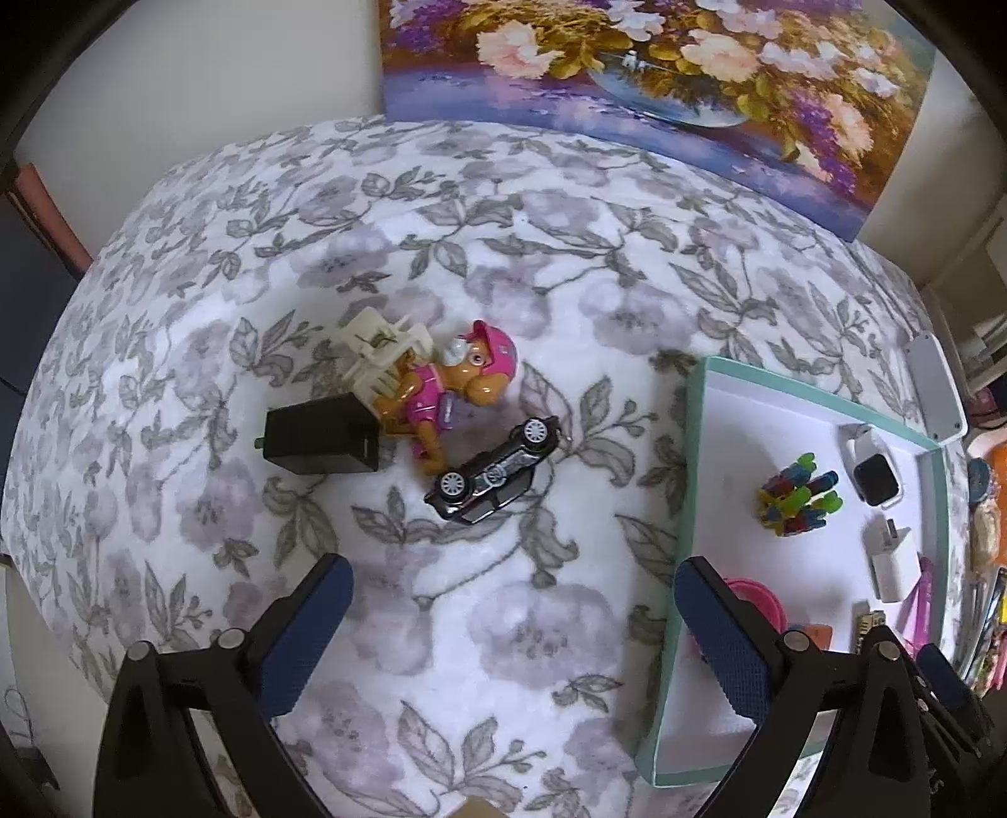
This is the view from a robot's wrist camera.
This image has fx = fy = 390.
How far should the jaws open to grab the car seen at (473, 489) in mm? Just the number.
25

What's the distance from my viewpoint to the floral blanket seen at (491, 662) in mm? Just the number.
169

